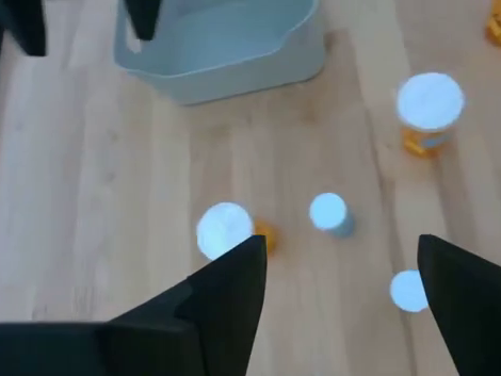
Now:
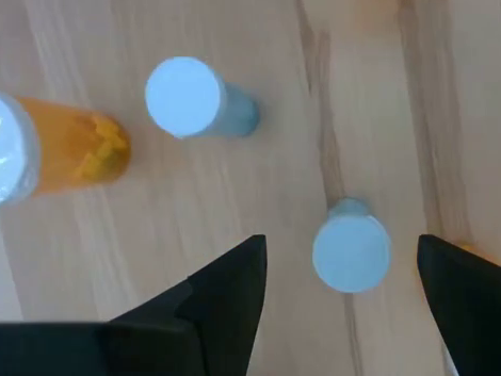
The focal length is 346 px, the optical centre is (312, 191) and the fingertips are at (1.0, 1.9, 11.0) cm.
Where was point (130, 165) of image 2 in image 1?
[276, 251]
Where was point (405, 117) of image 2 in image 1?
[440, 226]
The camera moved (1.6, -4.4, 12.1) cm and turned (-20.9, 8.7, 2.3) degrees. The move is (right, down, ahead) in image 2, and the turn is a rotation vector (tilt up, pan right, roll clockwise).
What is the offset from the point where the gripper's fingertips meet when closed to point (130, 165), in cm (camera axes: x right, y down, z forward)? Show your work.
Same point in image 1: (276, 251)
Lens distortion: small
Corrected for the turn = (276, 251) rotated by (20.9, -8.7, -2.3) degrees = (221, 126)
Parallax in x = 221 - 130 = 91 px
Pixels from centre = 221 - 312 = -91 px
Depth = (focal length · move right - pixels from centre · move ahead) / parallax = (346 · 1.6 - (-91) · 12.1) / 91 = (553.6 - (-1101.1)) / 91 = 1654.7 / 91 = 18.2 cm
Right of the camera = (x - centre x) · depth / focal length = (130 - 312) · 18.2 / 346 = -9.6 cm
Down from the camera = (y - centre y) · depth / focal length = (165 - 191) · 18.2 / 346 = -1.4 cm
From the fingertips = (right, down, depth) - fingertips = (-9.6, -1.4, 18.2) - (1.0, 1.9, 11.0) = (-10.6, -3.3, 7.2) cm
Between the fingers? no
